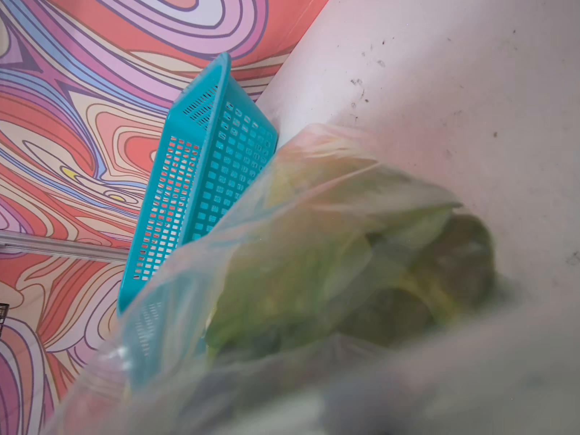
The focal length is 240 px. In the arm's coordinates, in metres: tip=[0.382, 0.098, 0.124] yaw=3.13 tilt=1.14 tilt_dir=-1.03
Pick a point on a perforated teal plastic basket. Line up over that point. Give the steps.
Perforated teal plastic basket: pixel (218, 139)
Going straight down, the gripper lands at: (411, 348)
Offset right in the image ≈ -0.125 m
Offset up in the image ≈ 0.188 m
Image right, in the arm's axes = (cos(yaw), sin(yaw)) = (cos(3.13), sin(3.13)) = (-1.000, 0.012)
Image up, in the arm's axes = (-sin(yaw), cos(yaw)) = (-0.012, -1.000)
Move = offset right * image right + offset up * image up = -0.125 * (-1.000, 0.012) + 0.188 * (-0.012, -1.000) = (0.123, -0.190) m
Goal = tip + move = (0.382, 0.098) + (0.123, -0.190) = (0.505, -0.092) m
Distance to move = sqrt(0.123^2 + (-0.190)^2) = 0.226 m
Lined up to begin with (within 0.02 m)? 0.226 >= 0.02, so no
